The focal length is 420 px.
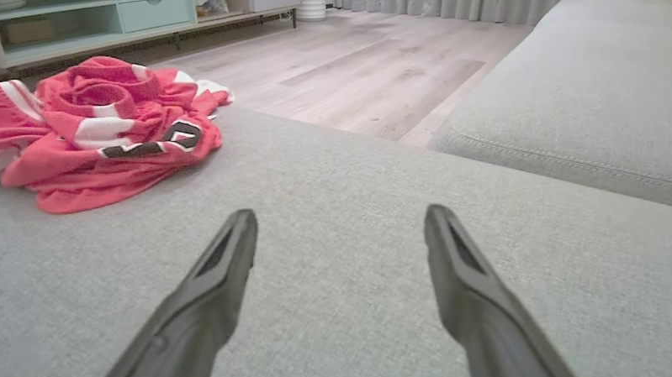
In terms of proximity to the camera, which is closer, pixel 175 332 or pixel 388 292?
pixel 175 332

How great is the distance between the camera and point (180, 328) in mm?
76

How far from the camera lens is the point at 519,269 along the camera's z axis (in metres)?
0.255

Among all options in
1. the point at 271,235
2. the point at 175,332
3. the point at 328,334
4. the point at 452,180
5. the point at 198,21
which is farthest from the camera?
the point at 198,21

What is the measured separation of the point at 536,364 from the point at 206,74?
2.151 meters

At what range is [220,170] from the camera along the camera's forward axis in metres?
0.380

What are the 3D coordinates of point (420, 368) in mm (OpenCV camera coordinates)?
(40, 87, 200)

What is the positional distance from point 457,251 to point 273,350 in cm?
14.9

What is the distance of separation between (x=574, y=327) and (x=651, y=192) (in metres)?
0.363

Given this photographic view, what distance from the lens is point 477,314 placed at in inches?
3.11

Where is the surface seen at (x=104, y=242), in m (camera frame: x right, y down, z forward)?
(-0.164, 0.038, 0.292)

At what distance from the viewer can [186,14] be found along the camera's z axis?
2.265m

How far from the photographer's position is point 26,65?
5.558ft

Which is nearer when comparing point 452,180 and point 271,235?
point 271,235

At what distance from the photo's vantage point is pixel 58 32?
2.017m

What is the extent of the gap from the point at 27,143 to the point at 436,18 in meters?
3.639

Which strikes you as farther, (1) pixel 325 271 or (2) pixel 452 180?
(2) pixel 452 180

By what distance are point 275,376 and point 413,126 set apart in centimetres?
136.0

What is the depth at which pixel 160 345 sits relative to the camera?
0.072 meters

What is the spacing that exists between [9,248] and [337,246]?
237mm

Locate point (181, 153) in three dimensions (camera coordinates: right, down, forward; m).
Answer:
(-0.132, -0.030, 0.354)

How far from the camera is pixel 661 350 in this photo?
20.3 cm

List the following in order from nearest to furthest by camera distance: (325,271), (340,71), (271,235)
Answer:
1. (325,271)
2. (271,235)
3. (340,71)
